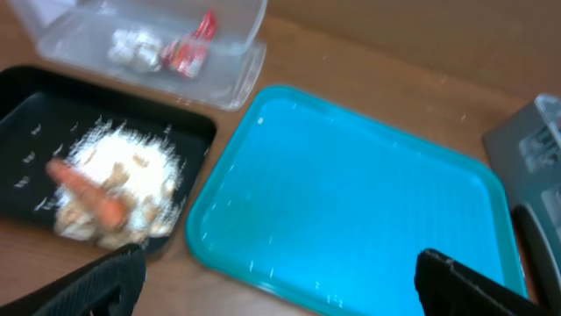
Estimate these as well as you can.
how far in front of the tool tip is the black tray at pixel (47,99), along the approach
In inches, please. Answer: Depth-wise, along the approach, the black tray at pixel (47,99) lies in front of the fingers by 11.7 in.
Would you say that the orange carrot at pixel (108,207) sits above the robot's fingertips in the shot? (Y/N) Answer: Y.
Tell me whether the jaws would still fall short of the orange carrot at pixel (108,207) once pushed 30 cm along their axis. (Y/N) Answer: N
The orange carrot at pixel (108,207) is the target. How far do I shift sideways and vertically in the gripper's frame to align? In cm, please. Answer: The sideways and vertical offset from the gripper's axis to the orange carrot at pixel (108,207) is 16.8 cm left and 9.2 cm down.
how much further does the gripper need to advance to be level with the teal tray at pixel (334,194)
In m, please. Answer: Measured along the approach axis, the fingertips are short of the teal tray at pixel (334,194) by 0.253 m.
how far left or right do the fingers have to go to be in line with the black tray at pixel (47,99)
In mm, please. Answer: With respect to the gripper tips, the lateral displacement of the black tray at pixel (47,99) is 309 mm left.
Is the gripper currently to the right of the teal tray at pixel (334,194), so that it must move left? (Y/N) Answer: N
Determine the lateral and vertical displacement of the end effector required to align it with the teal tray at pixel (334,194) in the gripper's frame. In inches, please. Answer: The alignment correction needed for the teal tray at pixel (334,194) in the end effector's frame is 2.8 in right and 5.5 in down.
